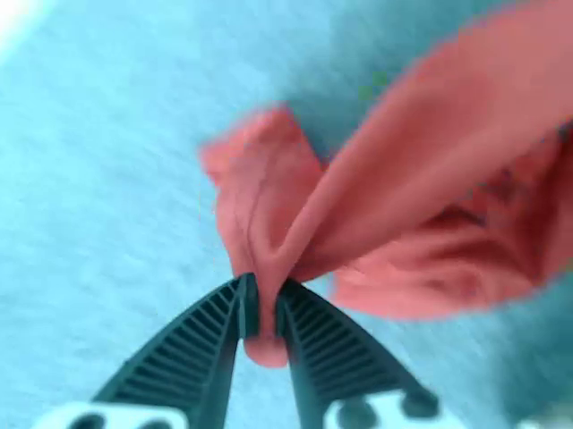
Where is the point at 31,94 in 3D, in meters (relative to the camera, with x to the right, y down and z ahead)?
(-0.226, -0.108, 0.361)

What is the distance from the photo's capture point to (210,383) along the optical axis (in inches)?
3.40

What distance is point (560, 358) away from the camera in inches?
9.53

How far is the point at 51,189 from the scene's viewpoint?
35.7 centimetres

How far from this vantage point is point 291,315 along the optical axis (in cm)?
11.1

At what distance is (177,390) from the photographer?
83mm

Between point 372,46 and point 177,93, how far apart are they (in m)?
0.149

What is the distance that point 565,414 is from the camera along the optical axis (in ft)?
0.796

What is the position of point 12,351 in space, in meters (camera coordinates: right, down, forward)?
(-0.257, 0.129, 0.382)

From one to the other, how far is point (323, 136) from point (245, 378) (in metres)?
0.189

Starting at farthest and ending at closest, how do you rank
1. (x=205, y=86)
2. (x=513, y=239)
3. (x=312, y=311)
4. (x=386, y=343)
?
1. (x=205, y=86)
2. (x=386, y=343)
3. (x=513, y=239)
4. (x=312, y=311)

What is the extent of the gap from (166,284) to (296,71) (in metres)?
0.192

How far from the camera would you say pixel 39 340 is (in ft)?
1.214

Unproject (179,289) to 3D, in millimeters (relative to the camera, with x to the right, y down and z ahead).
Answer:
(-83, 58, 320)

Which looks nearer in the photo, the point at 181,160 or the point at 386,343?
the point at 386,343

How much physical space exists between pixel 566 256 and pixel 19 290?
427 millimetres

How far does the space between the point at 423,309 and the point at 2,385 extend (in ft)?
1.315

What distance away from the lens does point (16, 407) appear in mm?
385

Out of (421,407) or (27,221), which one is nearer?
(421,407)

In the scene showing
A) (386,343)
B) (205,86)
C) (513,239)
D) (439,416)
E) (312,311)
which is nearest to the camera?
(439,416)

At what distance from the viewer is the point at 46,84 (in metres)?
0.356

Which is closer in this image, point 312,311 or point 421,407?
point 421,407

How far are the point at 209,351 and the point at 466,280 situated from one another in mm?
181
